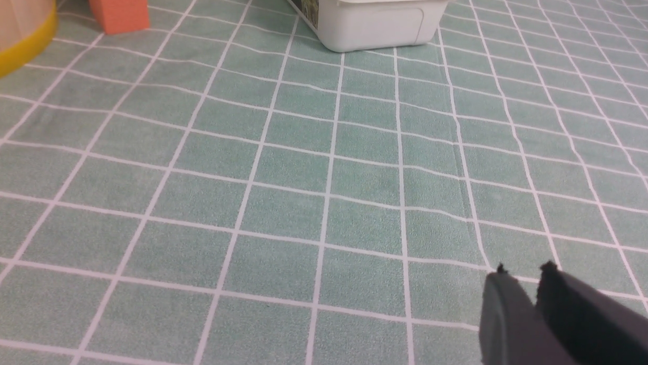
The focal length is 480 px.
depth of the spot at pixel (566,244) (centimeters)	30.2
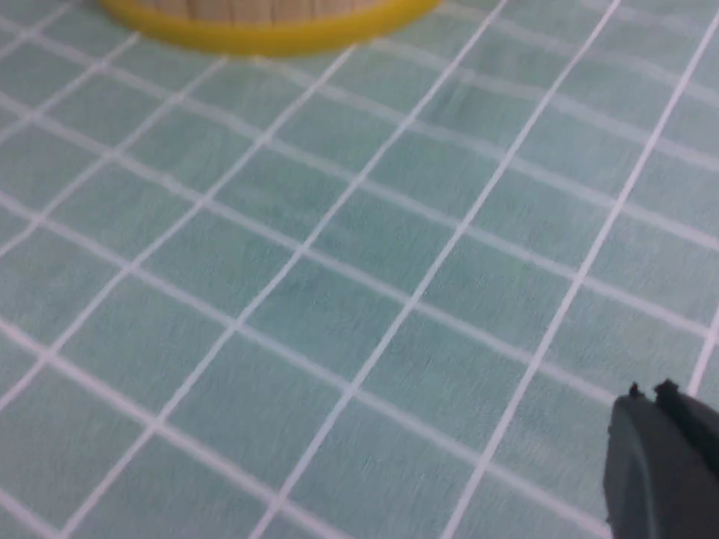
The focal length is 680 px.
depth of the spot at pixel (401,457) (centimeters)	20.9
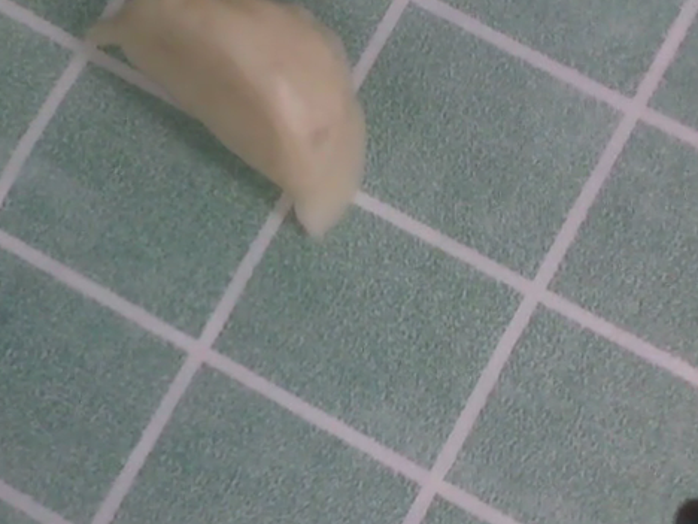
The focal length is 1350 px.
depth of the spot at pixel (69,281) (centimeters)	24.8
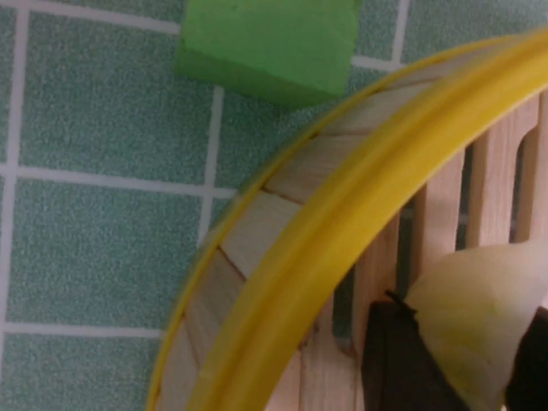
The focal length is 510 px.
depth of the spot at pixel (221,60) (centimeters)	10.1
